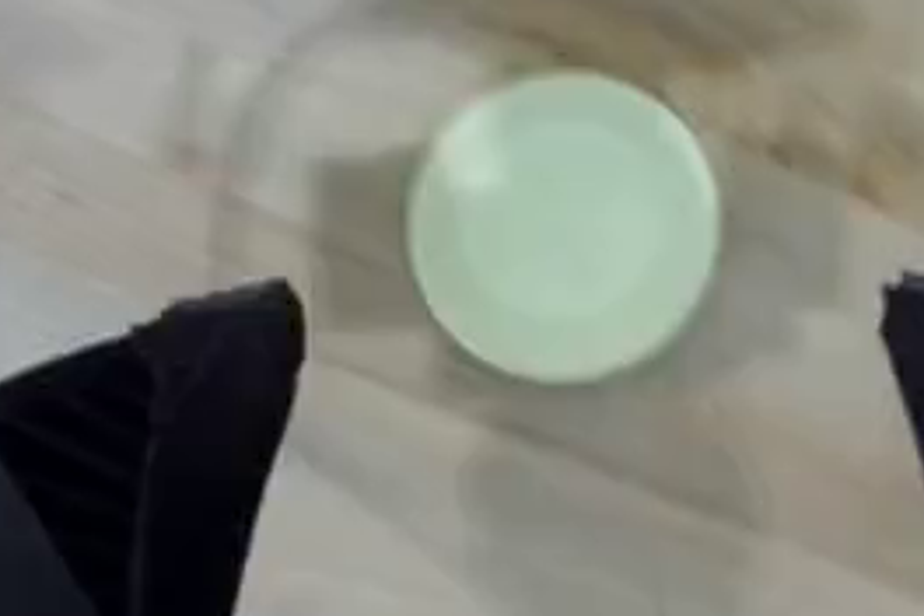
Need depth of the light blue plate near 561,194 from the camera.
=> Approximately 46.7 cm
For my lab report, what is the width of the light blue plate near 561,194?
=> Approximately 11.3 cm
